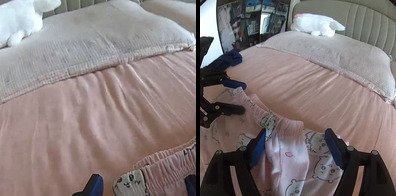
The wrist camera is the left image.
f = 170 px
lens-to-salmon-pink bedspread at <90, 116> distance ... 19.3 centimeters
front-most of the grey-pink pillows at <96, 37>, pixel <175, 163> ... pixel <175, 163>
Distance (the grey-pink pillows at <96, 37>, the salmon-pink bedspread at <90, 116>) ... 18.0 centimeters
